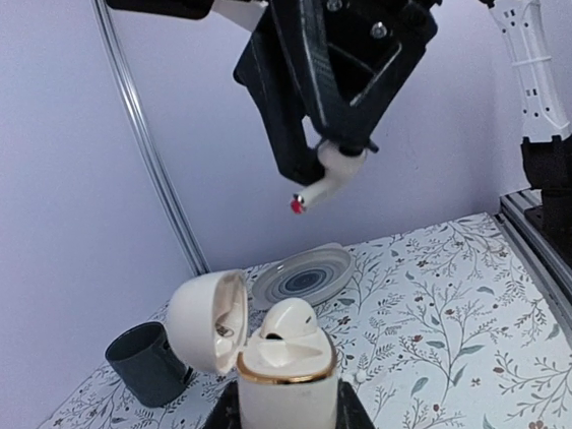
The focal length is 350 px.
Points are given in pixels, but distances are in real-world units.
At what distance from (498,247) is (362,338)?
0.843 feet

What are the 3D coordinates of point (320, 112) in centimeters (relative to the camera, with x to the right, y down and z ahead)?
(1.0, -3.0, 9.8)

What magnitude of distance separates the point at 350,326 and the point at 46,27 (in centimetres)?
83.7

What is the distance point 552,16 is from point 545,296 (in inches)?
21.68

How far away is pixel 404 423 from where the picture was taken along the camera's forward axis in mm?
252

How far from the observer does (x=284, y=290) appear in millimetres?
579

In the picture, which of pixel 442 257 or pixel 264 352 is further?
pixel 442 257

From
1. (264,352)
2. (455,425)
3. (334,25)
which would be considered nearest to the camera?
(264,352)

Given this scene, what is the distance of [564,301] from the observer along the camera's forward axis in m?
0.290

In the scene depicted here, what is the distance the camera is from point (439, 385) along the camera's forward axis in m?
0.276

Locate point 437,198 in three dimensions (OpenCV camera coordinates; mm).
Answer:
(308, -33, 660)

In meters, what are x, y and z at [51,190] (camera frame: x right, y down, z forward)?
(-0.436, -0.046, 0.543)

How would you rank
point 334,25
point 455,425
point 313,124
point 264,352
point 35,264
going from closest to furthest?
point 264,352 < point 313,124 < point 334,25 < point 455,425 < point 35,264

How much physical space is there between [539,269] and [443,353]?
0.186 meters

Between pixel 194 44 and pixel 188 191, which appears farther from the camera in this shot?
pixel 188 191

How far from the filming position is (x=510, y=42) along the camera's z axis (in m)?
0.343

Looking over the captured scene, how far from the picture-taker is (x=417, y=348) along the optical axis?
340 millimetres

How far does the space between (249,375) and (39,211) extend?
2.041 ft

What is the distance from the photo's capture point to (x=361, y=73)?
5.23 inches

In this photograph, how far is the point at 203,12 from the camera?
0.432 ft

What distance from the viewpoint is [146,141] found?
799mm

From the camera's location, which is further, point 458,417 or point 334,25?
point 458,417

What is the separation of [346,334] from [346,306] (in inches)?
2.70
